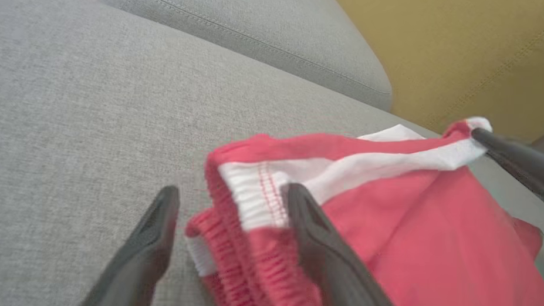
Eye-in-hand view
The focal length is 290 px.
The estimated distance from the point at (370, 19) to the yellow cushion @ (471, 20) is 26.4 cm.
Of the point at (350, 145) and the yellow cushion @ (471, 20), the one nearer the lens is the point at (350, 145).
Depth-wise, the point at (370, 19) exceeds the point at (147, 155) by 65.0 cm.
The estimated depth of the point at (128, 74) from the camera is 17.8 cm.
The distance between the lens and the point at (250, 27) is 43.8 cm.
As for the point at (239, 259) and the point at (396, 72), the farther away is the point at (396, 72).
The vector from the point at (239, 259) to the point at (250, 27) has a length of 41.0 cm.
